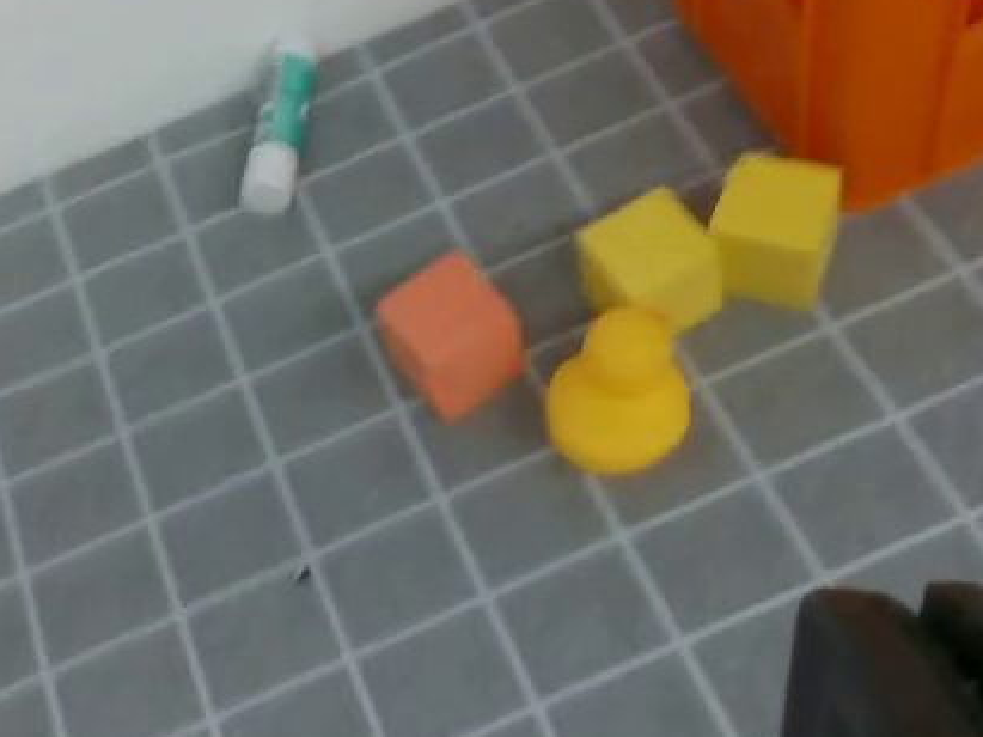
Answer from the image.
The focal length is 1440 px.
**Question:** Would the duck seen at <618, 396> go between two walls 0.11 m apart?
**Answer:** yes

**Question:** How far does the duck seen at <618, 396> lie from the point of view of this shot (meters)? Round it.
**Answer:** approximately 0.48 m

